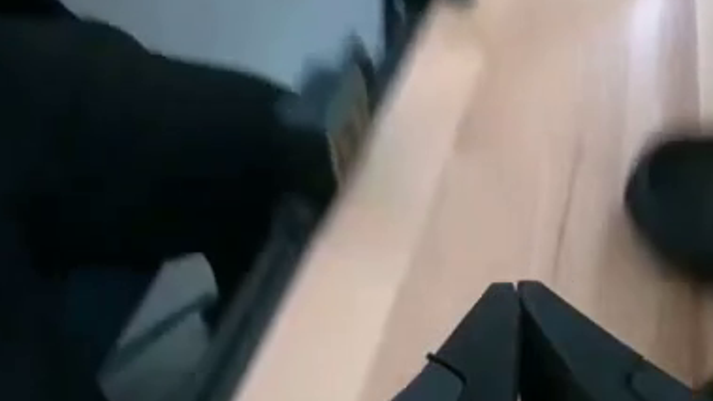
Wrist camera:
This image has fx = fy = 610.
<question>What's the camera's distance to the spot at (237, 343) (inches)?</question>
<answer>The spot at (237, 343) appears at a camera distance of 10.1in.</answer>
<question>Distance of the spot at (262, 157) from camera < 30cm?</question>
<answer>no</answer>
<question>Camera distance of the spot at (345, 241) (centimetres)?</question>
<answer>The distance between the lens and the spot at (345, 241) is 28.7cm.</answer>
